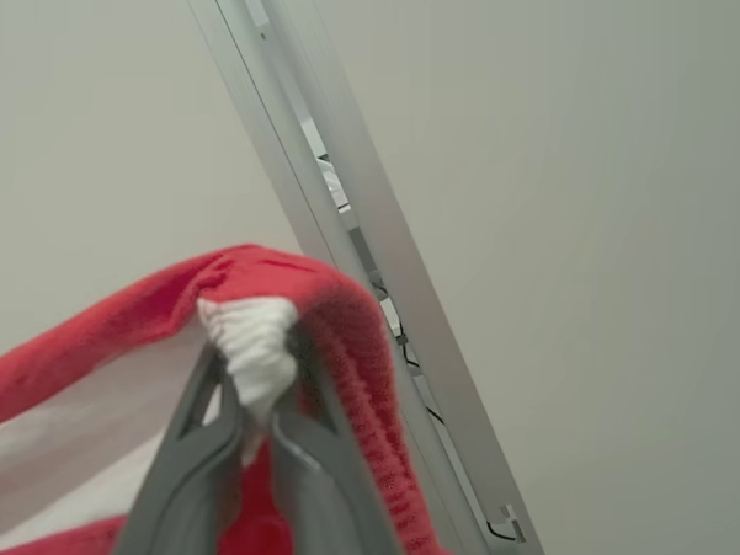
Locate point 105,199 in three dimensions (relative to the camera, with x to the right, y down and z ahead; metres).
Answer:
(-0.206, -0.062, 0.445)

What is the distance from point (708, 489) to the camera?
45.3cm

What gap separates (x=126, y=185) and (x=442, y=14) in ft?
0.835

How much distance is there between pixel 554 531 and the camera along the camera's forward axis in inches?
18.87

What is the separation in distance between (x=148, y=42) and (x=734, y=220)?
1.323 ft

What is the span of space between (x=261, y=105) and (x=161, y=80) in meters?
0.076

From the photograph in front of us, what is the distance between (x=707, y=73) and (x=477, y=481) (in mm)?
312

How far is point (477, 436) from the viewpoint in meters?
0.473

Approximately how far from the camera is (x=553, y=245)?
440 millimetres

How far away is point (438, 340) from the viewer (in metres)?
0.464

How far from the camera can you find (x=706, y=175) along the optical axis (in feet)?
1.359

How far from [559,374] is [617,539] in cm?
13.2

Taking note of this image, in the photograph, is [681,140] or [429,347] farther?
[429,347]

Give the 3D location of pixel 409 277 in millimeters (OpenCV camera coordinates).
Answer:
(27, 0, 457)

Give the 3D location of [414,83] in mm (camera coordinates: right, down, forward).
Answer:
(28, -131, 422)

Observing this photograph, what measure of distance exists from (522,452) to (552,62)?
27.3cm

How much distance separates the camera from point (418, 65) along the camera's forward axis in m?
0.419

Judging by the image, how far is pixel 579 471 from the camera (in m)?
0.468

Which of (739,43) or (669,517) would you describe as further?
(669,517)

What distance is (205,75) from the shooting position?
417 mm
